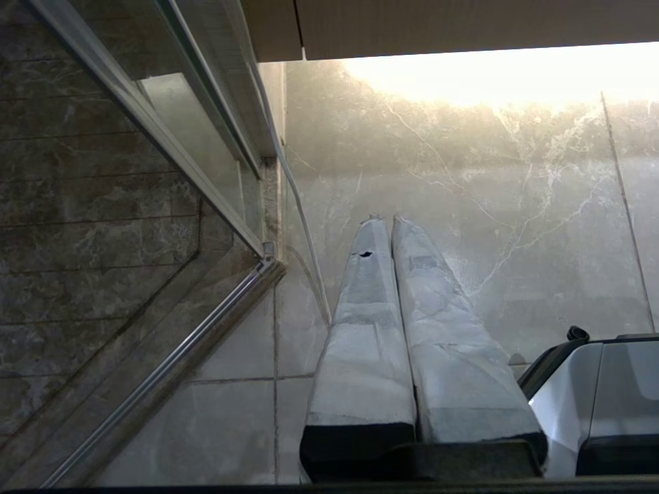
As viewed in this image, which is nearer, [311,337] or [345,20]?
[345,20]

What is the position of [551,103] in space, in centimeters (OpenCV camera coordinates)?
(29.4, -19.2, 58.4)

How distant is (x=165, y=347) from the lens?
19.05 inches

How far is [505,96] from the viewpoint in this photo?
590mm

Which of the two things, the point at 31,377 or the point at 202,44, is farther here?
the point at 31,377

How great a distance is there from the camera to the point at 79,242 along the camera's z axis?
52.9 centimetres

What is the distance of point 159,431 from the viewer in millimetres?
478

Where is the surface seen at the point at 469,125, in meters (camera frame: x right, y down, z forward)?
(0.182, -0.160, 0.581)

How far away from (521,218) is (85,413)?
541 millimetres

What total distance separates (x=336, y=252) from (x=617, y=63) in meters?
0.47

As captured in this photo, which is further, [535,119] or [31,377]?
[535,119]

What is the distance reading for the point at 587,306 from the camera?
1.657 feet

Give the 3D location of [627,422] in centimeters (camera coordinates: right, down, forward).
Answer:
(20.6, 12.2, 29.6)

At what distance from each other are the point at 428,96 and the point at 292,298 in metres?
0.33

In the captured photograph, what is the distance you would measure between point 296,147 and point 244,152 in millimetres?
129

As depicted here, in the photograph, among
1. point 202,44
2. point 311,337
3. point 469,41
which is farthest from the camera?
point 311,337

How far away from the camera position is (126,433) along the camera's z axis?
18.45 inches

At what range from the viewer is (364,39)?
0.41 metres

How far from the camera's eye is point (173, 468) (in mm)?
465

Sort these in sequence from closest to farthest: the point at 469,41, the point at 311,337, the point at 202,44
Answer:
the point at 202,44 < the point at 469,41 < the point at 311,337

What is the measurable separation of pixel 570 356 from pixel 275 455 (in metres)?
0.31

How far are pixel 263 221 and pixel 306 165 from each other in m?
0.10

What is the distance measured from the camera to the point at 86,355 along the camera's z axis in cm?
48.8
